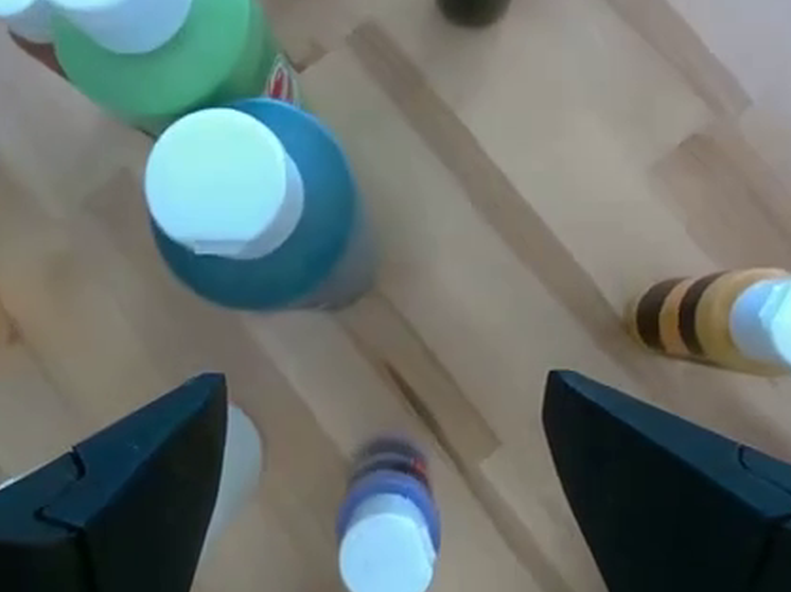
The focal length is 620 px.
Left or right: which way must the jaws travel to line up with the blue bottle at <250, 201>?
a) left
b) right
a
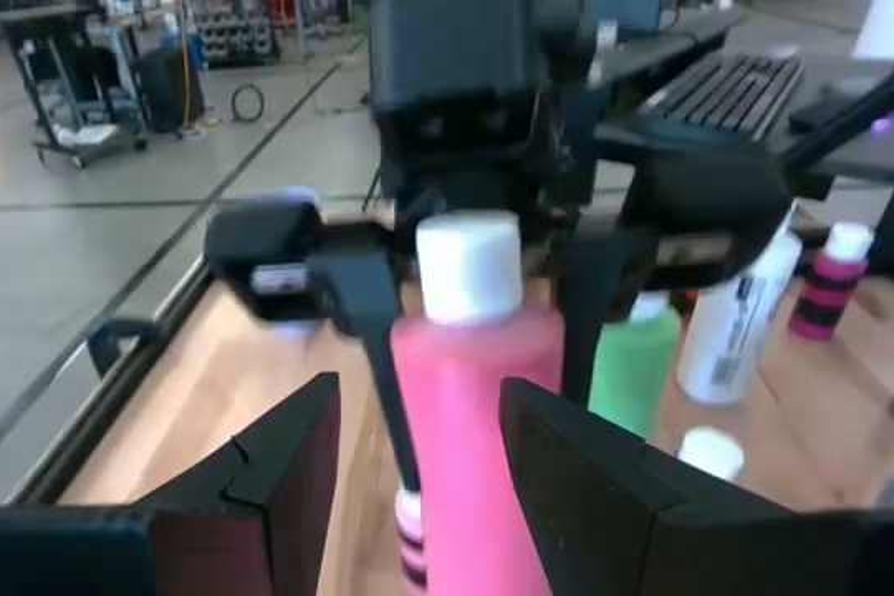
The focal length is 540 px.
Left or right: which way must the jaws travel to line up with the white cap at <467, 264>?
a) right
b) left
a
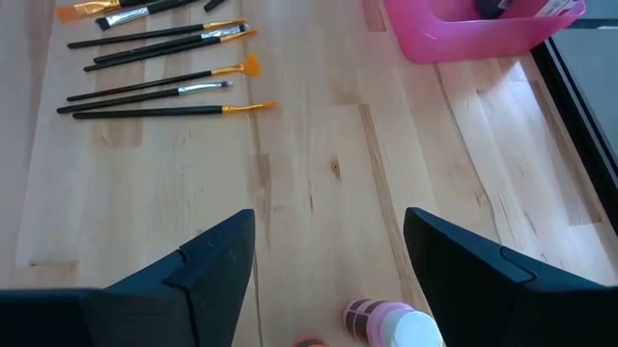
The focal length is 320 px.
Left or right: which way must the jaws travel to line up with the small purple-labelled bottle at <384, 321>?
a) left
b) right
b
